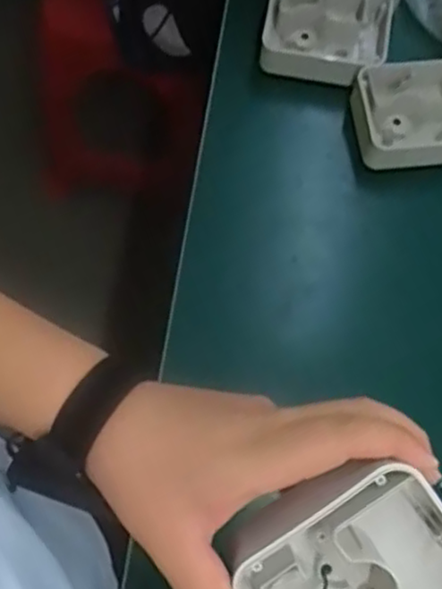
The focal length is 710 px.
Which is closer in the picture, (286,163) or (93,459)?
(93,459)

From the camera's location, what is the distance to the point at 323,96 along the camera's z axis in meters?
0.753

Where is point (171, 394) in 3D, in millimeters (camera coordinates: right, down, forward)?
(-24, 49, 344)

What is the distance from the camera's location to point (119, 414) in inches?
12.81

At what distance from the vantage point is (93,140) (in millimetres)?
1283

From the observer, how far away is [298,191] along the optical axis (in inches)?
28.30

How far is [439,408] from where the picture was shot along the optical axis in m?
0.718

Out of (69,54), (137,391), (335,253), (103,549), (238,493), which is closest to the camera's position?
(238,493)

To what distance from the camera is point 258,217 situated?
738 mm

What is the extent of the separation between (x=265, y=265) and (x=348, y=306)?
0.093 meters

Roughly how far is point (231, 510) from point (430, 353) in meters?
0.462

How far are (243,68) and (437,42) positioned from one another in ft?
0.673

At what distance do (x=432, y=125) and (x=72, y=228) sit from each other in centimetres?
90.9

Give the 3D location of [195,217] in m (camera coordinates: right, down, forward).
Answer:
(-0.028, -0.083, 0.775)

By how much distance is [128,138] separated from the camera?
1.305 metres

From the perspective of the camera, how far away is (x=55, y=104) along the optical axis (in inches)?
46.31

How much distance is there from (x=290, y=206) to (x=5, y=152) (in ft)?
2.337

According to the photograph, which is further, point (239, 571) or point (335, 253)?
point (335, 253)

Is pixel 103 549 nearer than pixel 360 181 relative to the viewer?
Yes

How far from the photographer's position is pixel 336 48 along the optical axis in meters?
0.759

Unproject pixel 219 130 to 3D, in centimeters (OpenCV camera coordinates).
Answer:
(-0.2, -17.5, 77.1)

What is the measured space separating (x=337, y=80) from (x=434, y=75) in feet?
0.310

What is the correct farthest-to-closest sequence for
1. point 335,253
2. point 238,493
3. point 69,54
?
point 69,54 → point 335,253 → point 238,493
